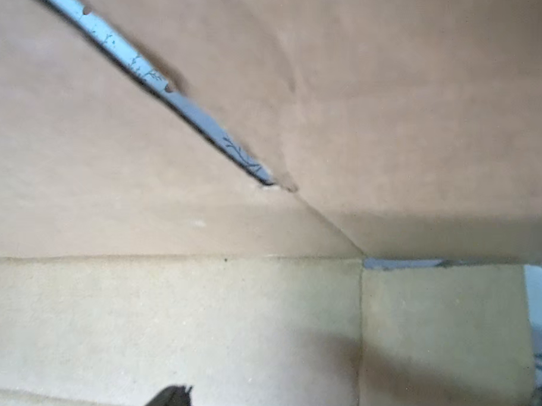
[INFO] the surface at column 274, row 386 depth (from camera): 14 centimetres.
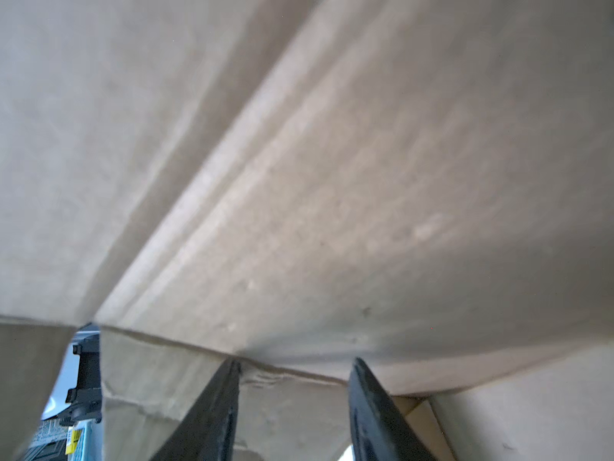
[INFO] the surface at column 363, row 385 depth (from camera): 8 centimetres.
